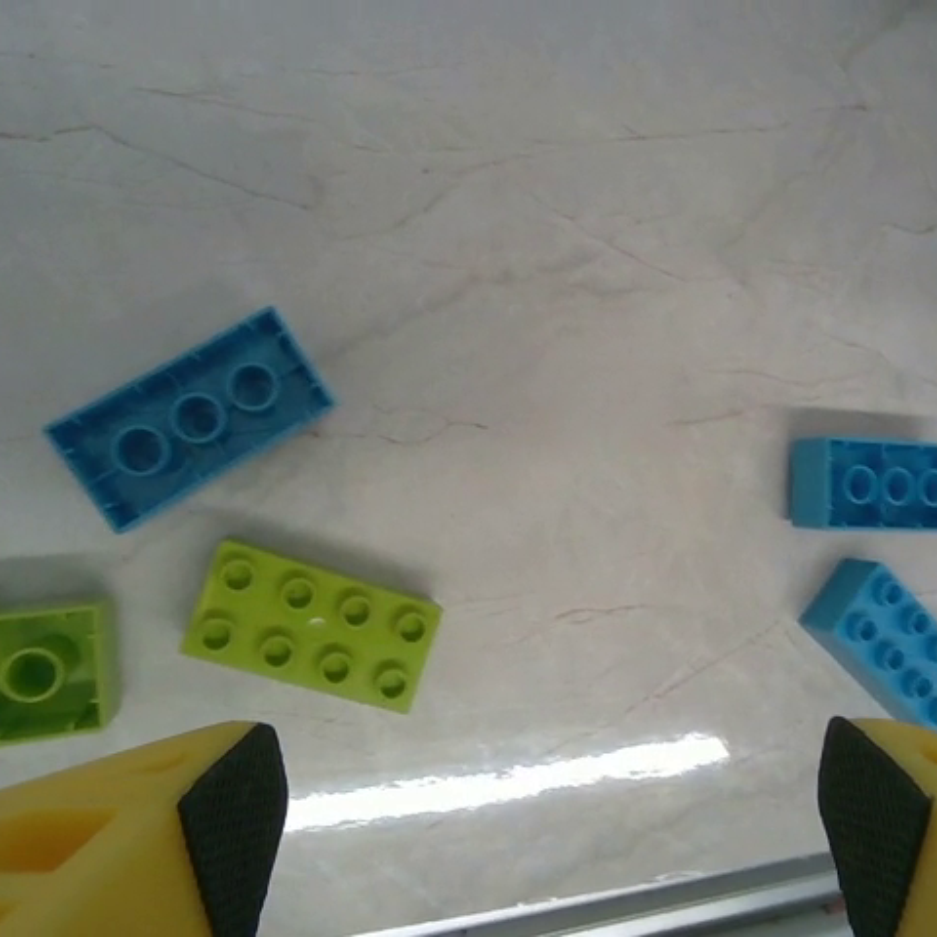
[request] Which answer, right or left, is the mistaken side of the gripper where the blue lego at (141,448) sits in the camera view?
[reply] Right.
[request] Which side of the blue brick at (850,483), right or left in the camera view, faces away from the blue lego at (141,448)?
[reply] Right.
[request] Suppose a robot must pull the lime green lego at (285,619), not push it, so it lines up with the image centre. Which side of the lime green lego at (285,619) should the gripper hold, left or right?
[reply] Right.
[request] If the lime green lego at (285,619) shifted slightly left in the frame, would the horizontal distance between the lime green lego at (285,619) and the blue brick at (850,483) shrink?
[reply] No.
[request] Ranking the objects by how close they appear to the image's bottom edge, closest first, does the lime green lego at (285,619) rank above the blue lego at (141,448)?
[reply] Yes.
